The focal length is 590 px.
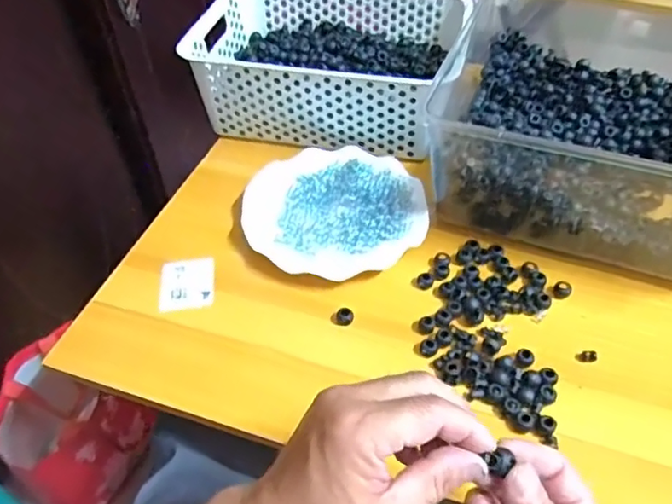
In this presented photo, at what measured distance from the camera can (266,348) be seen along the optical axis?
0.531 m

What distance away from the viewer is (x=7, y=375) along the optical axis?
81.5cm

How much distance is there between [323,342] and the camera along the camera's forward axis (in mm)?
526

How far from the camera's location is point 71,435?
0.752 meters

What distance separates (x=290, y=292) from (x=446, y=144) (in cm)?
20.3

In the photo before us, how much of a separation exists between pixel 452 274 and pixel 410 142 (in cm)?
17.3

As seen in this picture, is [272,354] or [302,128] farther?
[302,128]

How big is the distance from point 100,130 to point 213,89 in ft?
1.078

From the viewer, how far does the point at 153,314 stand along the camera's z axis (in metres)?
0.543

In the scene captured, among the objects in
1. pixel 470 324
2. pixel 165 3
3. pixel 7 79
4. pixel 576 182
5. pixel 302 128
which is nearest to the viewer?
pixel 470 324

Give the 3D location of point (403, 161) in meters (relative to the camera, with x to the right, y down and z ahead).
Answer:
(0.076, -0.101, 0.657)

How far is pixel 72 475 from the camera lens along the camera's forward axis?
0.792 metres

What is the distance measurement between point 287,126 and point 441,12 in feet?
0.801

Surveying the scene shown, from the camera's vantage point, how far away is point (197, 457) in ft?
1.678

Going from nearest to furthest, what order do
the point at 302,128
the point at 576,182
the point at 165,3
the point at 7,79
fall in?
the point at 576,182
the point at 302,128
the point at 7,79
the point at 165,3

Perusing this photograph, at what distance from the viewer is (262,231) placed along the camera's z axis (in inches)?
23.15

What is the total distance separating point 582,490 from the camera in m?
0.336

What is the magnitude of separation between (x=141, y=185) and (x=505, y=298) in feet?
2.212

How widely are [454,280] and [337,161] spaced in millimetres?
198

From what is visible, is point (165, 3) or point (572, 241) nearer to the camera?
point (572, 241)

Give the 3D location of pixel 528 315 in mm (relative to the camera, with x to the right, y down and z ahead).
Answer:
(172, 57, 523)

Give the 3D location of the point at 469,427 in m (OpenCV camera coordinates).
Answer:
(0.068, 0.090, 0.300)
